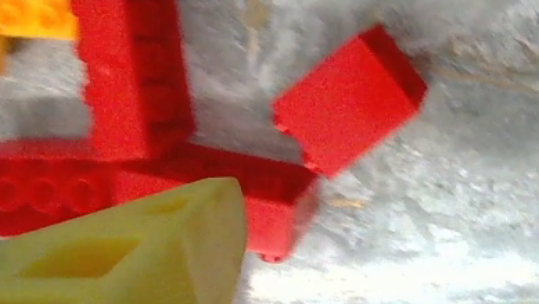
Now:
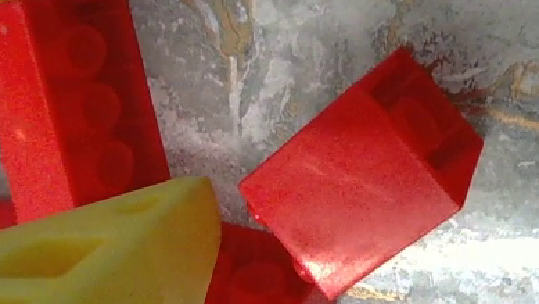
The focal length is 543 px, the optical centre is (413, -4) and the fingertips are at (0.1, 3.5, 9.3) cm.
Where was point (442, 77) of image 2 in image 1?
[404, 45]
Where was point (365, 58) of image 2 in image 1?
[351, 31]
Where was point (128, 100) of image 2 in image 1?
[172, 57]
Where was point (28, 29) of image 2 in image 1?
out of view
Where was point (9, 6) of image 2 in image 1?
out of view
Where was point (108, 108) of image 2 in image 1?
[159, 62]
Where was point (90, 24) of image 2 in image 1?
out of view
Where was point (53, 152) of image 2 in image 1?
[129, 86]
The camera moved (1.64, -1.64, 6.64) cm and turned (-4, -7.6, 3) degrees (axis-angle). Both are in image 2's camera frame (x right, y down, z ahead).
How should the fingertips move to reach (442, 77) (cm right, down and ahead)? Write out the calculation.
In image 1: (404, 45)
Lens distortion: small
Corrected for the turn = (404, 45) rotated by (4, 7.6, -3) degrees = (478, 6)
Disparity in y = 6 - 77 = -71 px
Pixels from centre = 6 - (-4) = 10 px
Depth = (focal length × move down - pixels from centre × move ahead) / disparity = (543 × (-1.64) - 10 × 6.64) / (-71) = (-890.52 - 66.4) / (-71) = -956.92 / (-71) = 13.5 cm
Right of the camera = (x - centre x) × depth / focal length = (442 - 413) × 13.5 / 543 = 0.7 cm
Down from the camera = (y - centre y) × depth / focal length = (77 - (-4)) × 13.5 / 543 = 2.0 cm
From the fingertips = (right, down, depth) - fingertips = (0.7, 2.0, 13.5) - (0.1, 3.5, 9.3) = (0.6, -1.5, 4.2) cm
Between the fingers? no
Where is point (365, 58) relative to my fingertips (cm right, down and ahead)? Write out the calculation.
In image 1: (351, 31)
Lens distortion: small
Corrected for the turn = (351, 31) rotated by (4, 7.6, -3) degrees = (424, -6)
Disparity in y = -6 - 58 = -64 px
Pixels from centre = -6 - (-4) = -2 px
Depth = (focal length × move down - pixels from centre × move ahead) / disparity = (543 × (-1.64) - (-2) × 6.64) / (-64) = (-890.52 - (-13.28)) / (-64) = -877.24 / (-64) = 13.7 cm
Right of the camera = (x - centre x) × depth / focal length = (365 - 413) × 13.7 / 543 = -1.2 cm
Down from the camera = (y - centre y) × depth / focal length = (58 - (-4)) × 13.7 / 543 = 1.6 cm
From the fingertips = (right, down, depth) - fingertips = (-1.2, 1.6, 13.7) - (0.1, 3.5, 9.3) = (-1.3, -1.9, 4.4) cm
Between the fingers? no
